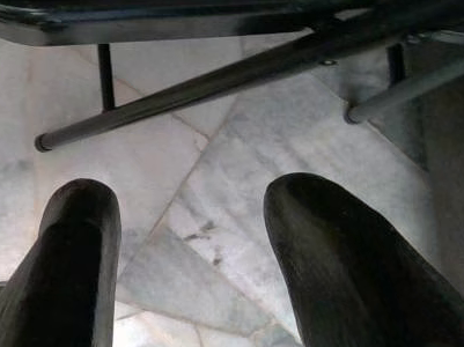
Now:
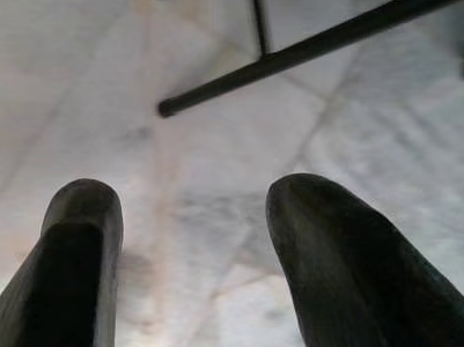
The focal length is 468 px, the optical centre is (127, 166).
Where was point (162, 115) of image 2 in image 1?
[42, 148]
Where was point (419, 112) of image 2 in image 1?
[301, 153]
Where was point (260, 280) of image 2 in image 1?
[134, 316]
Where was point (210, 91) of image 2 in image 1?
[73, 133]
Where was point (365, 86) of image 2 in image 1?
[248, 125]
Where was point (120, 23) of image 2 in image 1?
[2, 55]
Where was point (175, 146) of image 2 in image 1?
[54, 179]
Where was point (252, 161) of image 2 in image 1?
[131, 196]
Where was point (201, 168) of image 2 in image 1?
hidden
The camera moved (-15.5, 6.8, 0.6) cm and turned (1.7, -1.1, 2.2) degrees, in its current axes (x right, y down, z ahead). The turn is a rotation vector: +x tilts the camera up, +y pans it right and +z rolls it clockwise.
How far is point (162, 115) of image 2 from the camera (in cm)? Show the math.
Same point in image 1: (42, 148)
Lens distortion: small
Corrected for the turn = (42, 148) rotated by (-1.7, 1.1, -2.2) degrees = (51, 165)
Disparity in x = 51 - 162 = -111 px
Pixels from centre = 51 - 127 = -76 px
Depth = (focal length × move right - pixels from centre × move ahead) / disparity = (468 × (-15.5) - (-76) × 0.6) / (-111) = (-7254 - (-45.6)) / (-111) = -7208.4 / (-111) = 64.9 cm
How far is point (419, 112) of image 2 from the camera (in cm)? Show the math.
Same point in image 1: (301, 153)
Lens distortion: small
Corrected for the turn = (301, 153) rotated by (-1.7, 1.1, -2.2) degrees = (311, 160)
Disparity in x = 311 - 419 = -108 px
Pixels from centre = 311 - 127 = 184 px
Depth = (focal length × move right - pixels from centre × move ahead) / disparity = (468 × (-15.5) - 184 × 0.6) / (-108) = (-7254 - 110.4) / (-108) = -7364.4 / (-108) = 68.2 cm
